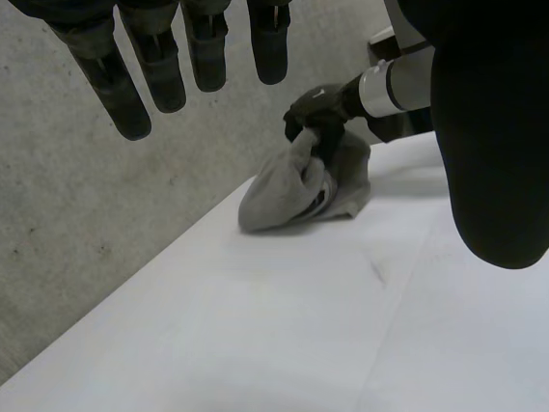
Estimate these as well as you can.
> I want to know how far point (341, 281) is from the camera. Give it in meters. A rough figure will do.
0.41 meters
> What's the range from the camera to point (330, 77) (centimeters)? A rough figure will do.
136 centimeters
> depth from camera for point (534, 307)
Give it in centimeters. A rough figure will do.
28 centimeters
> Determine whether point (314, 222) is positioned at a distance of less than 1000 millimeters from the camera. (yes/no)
yes
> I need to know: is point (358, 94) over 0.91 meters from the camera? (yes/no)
no
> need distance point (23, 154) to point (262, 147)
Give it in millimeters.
581 millimeters
